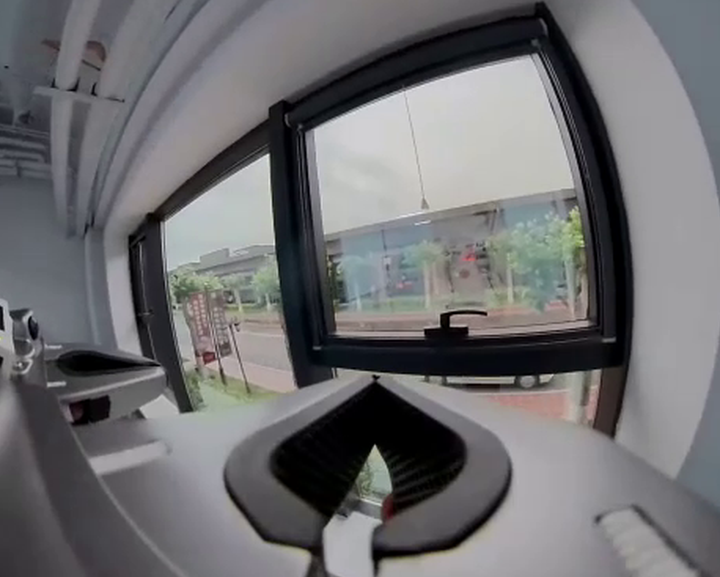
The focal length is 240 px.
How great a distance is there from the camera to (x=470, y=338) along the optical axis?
0.569m

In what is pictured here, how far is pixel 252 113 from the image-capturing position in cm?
72.8

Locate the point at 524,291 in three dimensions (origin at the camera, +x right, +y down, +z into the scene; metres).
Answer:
(0.403, 0.017, 0.509)

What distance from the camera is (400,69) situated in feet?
1.618

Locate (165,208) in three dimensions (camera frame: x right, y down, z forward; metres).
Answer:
(-1.391, -0.522, 1.375)

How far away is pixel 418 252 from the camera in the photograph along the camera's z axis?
0.624 metres

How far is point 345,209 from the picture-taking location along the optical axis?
0.708m

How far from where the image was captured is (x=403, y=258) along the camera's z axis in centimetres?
64.9

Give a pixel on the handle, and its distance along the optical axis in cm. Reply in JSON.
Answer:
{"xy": [447, 321], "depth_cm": 61.2}

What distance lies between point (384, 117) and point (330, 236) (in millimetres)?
406

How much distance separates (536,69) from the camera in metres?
0.353

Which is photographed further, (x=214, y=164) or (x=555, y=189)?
(x=214, y=164)

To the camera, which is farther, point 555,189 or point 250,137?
point 250,137

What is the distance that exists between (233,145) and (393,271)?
93.7 centimetres

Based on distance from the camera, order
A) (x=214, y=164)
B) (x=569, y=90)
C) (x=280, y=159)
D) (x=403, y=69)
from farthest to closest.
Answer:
1. (x=214, y=164)
2. (x=280, y=159)
3. (x=403, y=69)
4. (x=569, y=90)

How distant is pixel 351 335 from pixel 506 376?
460mm

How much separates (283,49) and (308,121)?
9.73 inches

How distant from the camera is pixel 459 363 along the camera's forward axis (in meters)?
0.571
